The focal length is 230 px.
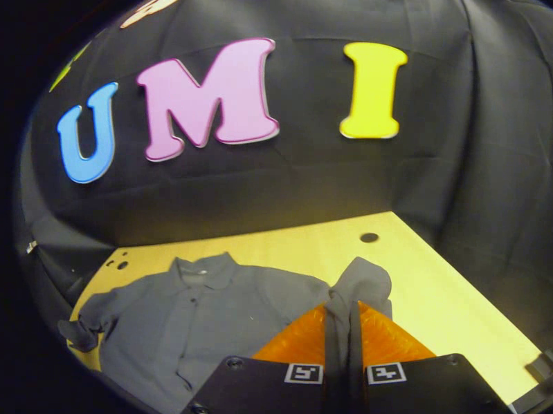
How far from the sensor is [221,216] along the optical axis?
655 millimetres

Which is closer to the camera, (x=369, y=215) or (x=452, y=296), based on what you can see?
(x=452, y=296)

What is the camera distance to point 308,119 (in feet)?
1.609

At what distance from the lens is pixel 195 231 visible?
0.693 m

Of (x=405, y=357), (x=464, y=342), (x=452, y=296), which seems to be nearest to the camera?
(x=405, y=357)

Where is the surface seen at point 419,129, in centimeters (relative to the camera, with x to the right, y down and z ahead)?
(38.9, -26.0, 50.1)

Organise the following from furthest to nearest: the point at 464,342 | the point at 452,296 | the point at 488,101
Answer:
the point at 488,101, the point at 452,296, the point at 464,342

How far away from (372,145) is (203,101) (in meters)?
0.453

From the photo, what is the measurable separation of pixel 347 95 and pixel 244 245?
21.16 inches

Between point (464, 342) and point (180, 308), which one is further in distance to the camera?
point (180, 308)

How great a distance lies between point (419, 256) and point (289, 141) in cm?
44.5

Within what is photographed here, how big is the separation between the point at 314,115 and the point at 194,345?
599mm

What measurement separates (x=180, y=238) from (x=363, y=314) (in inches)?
27.89

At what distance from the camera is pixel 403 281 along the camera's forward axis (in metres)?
0.369

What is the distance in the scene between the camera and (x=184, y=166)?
0.542 meters

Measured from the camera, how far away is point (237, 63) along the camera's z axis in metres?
0.406

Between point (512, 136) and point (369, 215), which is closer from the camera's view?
point (512, 136)

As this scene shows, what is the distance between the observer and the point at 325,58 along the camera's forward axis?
1.332 ft

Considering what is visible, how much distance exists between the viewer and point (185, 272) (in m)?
0.541

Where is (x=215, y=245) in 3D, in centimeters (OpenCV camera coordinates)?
(-19.8, 13.2, 67.9)

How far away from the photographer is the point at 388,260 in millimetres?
447

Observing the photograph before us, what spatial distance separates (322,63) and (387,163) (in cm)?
36.8

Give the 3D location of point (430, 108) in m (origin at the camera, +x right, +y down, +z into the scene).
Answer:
(0.411, -0.333, 0.461)
